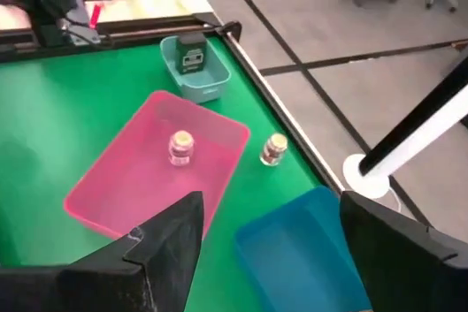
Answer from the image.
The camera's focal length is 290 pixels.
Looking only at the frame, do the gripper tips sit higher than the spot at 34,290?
Yes

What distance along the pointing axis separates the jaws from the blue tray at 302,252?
~0.298 m

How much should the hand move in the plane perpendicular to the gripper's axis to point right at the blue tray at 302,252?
Right by 0.073 m and down by 0.261 m

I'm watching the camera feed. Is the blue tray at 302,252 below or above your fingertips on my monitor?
Below

